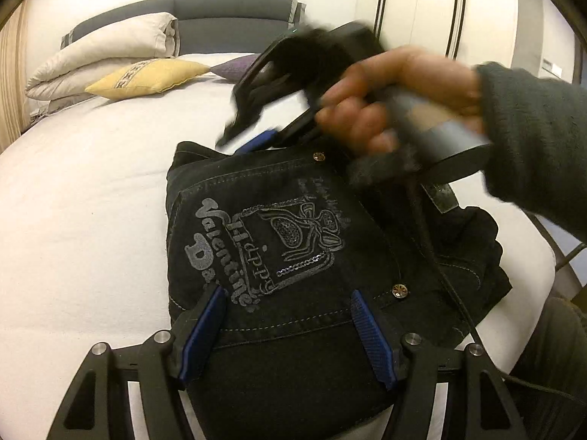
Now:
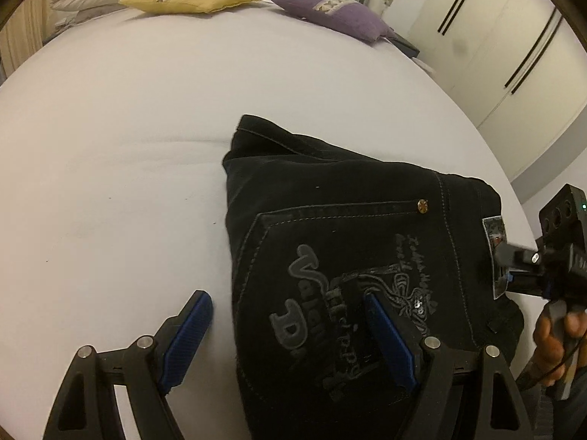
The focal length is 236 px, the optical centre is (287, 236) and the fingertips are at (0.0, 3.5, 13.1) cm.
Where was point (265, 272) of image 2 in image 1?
[182, 222]
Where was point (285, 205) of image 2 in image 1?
[196, 182]
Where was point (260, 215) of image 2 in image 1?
[180, 192]
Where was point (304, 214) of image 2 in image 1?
[208, 183]
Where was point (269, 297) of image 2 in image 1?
[184, 237]
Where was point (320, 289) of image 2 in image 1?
[222, 222]
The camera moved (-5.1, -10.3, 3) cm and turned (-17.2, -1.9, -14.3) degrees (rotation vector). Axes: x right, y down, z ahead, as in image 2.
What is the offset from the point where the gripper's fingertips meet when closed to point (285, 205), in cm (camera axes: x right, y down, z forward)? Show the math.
In image 1: (196, 182)
Lens distortion: too large to triangulate
Depth by eye ≈ 13.2 cm
Right of the camera = (x - centre x) × depth / focal length = (285 - 287) × 13.2 / 236 = -0.1 cm
Down from the camera = (y - centre y) × depth / focal length = (205 - 236) × 13.2 / 236 = -1.7 cm
Offset = (right, down, depth) - fingertips = (-0.1, -1.7, 13.2) - (0.0, 3.5, 13.1) = (-0.1, -5.2, 0.1) cm
If I closed now, would that point be between the fingertips? no
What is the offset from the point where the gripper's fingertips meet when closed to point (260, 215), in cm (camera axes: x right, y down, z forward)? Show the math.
In image 1: (180, 192)
Lens distortion: too large to triangulate
Depth by eye ≈ 13.0 cm
Right of the camera = (x - centre x) × depth / focal length = (260 - 287) × 13.0 / 236 = -1.5 cm
Down from the camera = (y - centre y) × depth / focal length = (215 - 236) × 13.0 / 236 = -1.2 cm
Offset = (right, down, depth) - fingertips = (-1.5, -1.2, 13.0) - (0.0, 3.5, 13.1) = (-1.5, -4.7, -0.1) cm
If I closed now, would that point be between the fingertips? no
